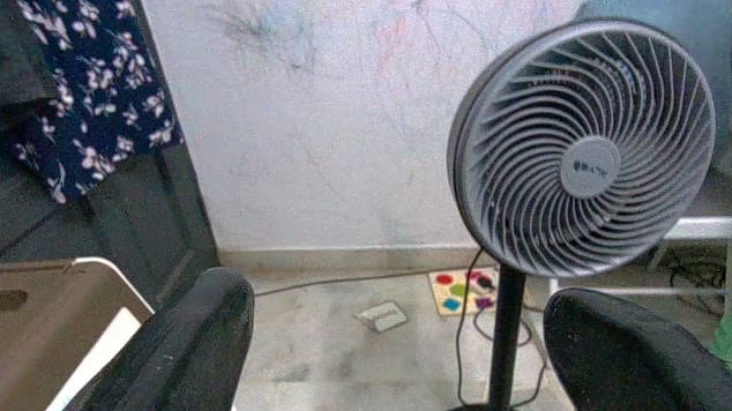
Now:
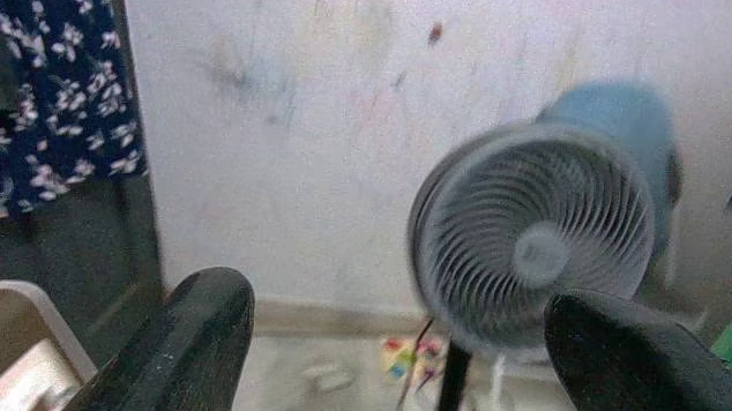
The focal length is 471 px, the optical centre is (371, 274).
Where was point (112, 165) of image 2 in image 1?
[150, 138]
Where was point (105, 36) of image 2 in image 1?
[119, 6]
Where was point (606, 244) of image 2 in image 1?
[664, 141]
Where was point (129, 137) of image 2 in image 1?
[161, 107]
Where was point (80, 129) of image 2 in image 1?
[113, 107]
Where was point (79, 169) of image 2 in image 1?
[120, 146]
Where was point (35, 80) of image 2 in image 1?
[64, 63]
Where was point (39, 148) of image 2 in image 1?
[82, 131]
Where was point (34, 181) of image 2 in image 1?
[83, 165]
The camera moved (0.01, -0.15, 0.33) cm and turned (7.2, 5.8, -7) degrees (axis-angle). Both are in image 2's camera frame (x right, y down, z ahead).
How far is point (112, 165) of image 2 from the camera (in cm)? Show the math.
Same point in image 1: (150, 138)
Lens distortion: small
With the camera's turn undone = (150, 138) rotated by (-7.2, -5.8, 7) degrees = (113, 166)
Shift in x = 113 - 112 = 1 px, too small to triangulate
Depth ~ 98.6 cm
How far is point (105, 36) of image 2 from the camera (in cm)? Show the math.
Same point in image 1: (119, 6)
Lens distortion: small
With the camera's turn undone = (119, 6) rotated by (-7.2, -5.8, 7) degrees = (105, 37)
Shift in y = 37 - 36 = 1 px, too small to triangulate
Depth ~ 90.7 cm
